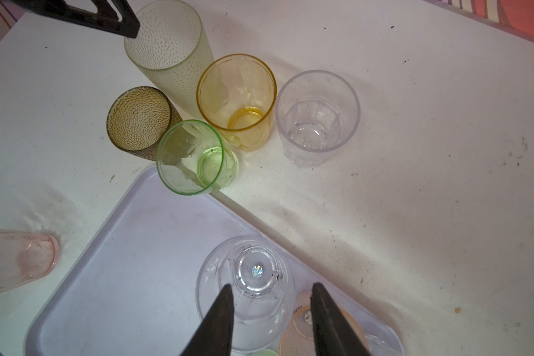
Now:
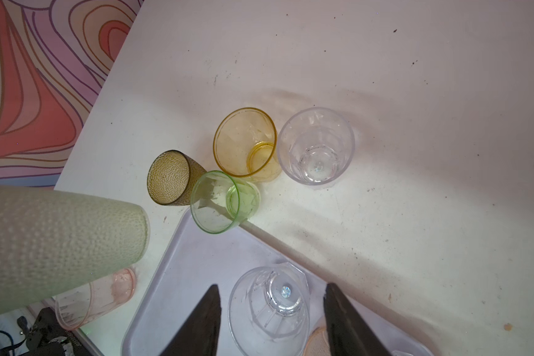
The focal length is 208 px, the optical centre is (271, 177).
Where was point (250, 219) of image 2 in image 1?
[223, 190]
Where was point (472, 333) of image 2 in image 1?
[429, 315]
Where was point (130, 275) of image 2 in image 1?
[52, 244]
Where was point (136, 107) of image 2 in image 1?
[86, 34]
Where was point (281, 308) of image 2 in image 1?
[249, 289]
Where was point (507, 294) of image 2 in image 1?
[459, 281]
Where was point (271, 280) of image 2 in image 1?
[241, 259]
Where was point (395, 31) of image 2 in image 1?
[392, 27]
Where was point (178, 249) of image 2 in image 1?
[126, 216]
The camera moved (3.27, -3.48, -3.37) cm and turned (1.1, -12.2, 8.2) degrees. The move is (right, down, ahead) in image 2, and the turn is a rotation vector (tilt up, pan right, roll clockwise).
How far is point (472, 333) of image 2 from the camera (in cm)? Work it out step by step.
Match in image 1: (429, 315)
Lens distortion: small, but non-square pixels can throw off triangulation
Depth ~ 22.8 cm
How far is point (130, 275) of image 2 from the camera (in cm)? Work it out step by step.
Match in image 1: (52, 244)
Lens distortion: small, but non-square pixels can throw off triangulation
Depth ~ 36.4 cm
